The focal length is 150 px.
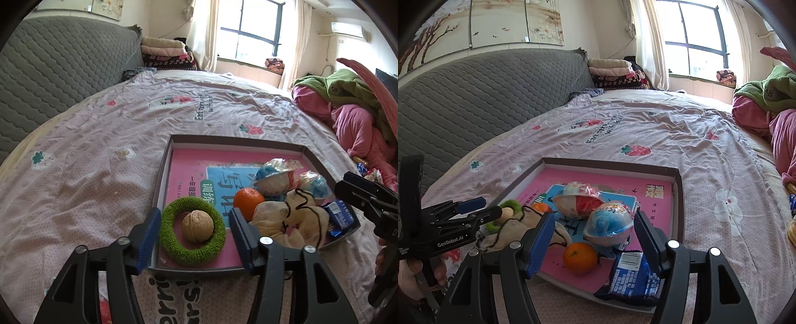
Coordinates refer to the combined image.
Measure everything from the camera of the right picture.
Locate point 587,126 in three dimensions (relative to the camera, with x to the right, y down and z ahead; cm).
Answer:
(-2.8, -17.5, 54.7)

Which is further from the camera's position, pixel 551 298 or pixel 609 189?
pixel 609 189

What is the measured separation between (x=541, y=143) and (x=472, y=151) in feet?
1.467

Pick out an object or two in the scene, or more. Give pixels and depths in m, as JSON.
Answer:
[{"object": "blue-capped toy egg", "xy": [608, 228], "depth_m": 0.146}]

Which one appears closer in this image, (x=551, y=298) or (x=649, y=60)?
(x=551, y=298)

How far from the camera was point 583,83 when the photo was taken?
1.437m

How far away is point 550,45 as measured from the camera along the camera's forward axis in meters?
1.180

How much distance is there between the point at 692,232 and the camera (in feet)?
0.560

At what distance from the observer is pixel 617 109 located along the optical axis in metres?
0.693

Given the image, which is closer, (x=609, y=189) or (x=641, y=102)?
(x=609, y=189)

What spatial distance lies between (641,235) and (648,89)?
219.2 centimetres

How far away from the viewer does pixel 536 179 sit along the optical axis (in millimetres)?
332

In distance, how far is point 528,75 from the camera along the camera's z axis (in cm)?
83.8

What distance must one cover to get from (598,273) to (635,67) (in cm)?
222.2

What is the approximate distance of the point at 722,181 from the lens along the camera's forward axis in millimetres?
232

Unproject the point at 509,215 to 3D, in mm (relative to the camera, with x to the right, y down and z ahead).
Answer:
(-141, 67, 215)

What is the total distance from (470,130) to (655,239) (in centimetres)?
86.9

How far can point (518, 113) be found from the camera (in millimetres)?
827
